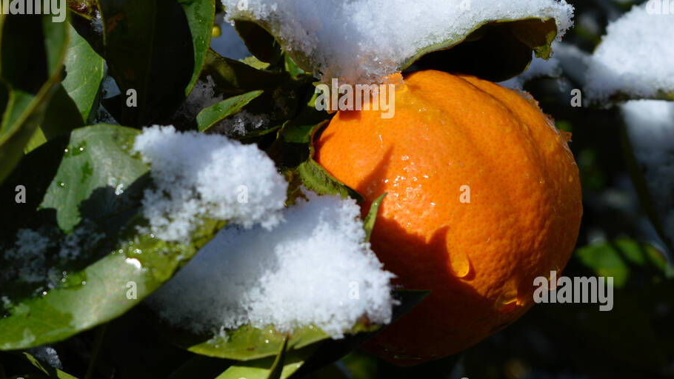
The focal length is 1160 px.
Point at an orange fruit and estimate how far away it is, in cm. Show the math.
Position in the image: (459, 206)
Edge pixels: (438, 72), (476, 341)
Span in pixels = sqrt((476 - 438)**2 + (341 - 72)**2) = 272 px
Real span ~ 7.1 cm
Depth = focal length * real span / span in pixels = 1160 * 7.1 / 272 = 30.3 cm
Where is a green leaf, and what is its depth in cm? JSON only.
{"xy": [18, 126], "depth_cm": 24.8}
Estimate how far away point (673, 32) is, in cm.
42.8
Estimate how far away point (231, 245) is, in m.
0.303
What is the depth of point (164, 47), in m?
0.311
